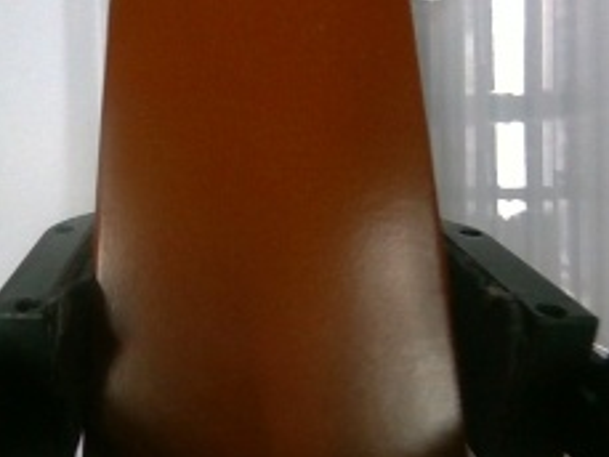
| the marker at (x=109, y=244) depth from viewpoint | No marker in view. |
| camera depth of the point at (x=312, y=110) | 8.6cm. |
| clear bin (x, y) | Not in this picture. |
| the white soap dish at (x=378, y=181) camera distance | Not in view. |
